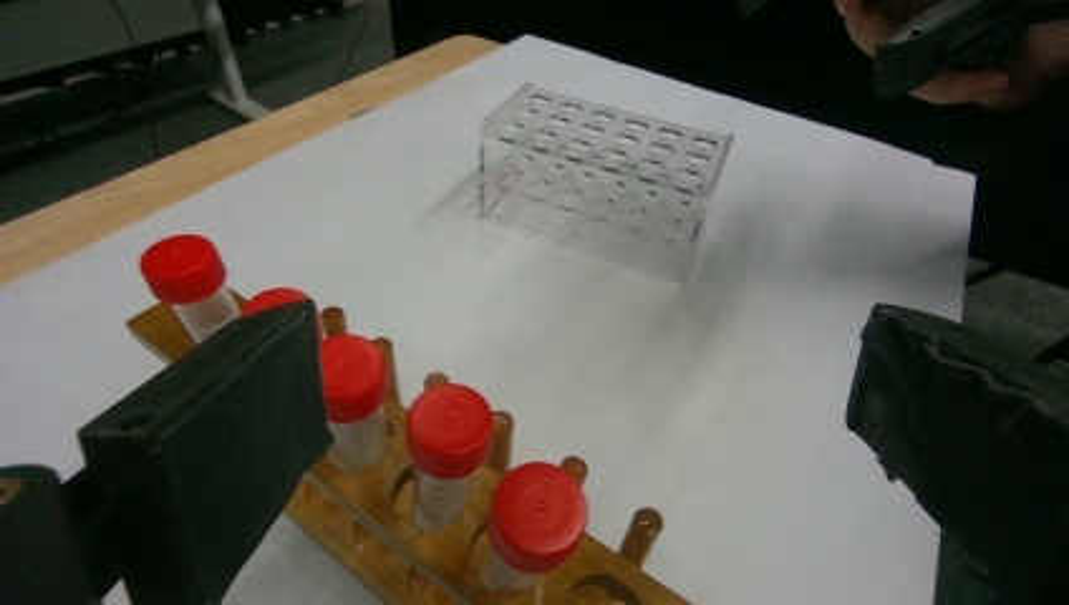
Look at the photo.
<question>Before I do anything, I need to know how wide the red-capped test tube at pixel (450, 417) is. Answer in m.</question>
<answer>0.018m</answer>
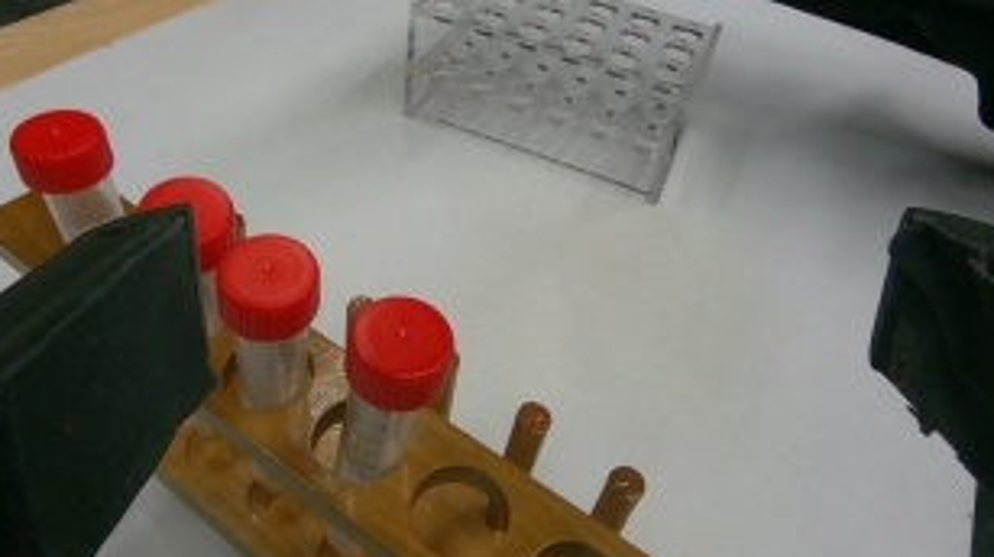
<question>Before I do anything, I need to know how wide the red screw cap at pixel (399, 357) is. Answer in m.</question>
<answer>0.020m</answer>
